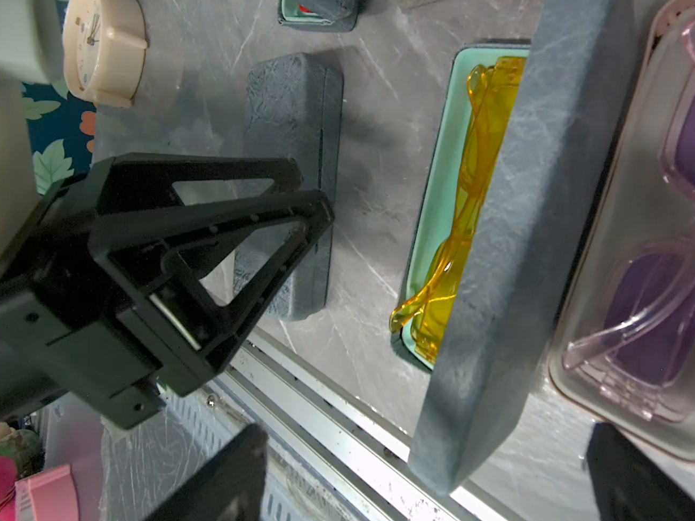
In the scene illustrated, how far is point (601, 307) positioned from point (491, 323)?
0.083 metres

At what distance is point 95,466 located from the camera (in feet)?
1.871

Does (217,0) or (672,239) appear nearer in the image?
(672,239)

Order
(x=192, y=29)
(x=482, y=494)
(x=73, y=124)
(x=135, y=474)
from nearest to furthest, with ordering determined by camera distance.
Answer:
(x=482, y=494) → (x=192, y=29) → (x=135, y=474) → (x=73, y=124)

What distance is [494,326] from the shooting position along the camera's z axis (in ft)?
0.325

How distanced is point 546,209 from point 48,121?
716mm

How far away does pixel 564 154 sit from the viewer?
3.46 inches

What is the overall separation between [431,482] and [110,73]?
49.9 cm

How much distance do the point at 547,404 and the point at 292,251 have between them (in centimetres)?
14.2

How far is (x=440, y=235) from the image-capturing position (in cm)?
19.6

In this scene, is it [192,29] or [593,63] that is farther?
[192,29]

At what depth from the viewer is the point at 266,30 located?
299 millimetres

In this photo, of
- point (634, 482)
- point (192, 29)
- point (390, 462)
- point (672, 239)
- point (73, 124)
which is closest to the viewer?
point (634, 482)

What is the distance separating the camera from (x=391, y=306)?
0.228m

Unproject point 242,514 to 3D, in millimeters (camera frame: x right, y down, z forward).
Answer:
(-26, 62, 104)

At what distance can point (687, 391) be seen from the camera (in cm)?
12.2

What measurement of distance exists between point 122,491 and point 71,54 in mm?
502

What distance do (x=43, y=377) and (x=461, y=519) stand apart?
0.670 feet

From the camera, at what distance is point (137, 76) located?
1.475 feet

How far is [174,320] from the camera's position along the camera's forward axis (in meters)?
0.151

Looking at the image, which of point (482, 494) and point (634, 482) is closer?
point (634, 482)

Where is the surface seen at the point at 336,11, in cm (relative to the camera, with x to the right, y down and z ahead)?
(-0.5, -13.7, 20.8)

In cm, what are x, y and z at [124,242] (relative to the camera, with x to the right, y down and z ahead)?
(-7.7, -0.7, 14.3)
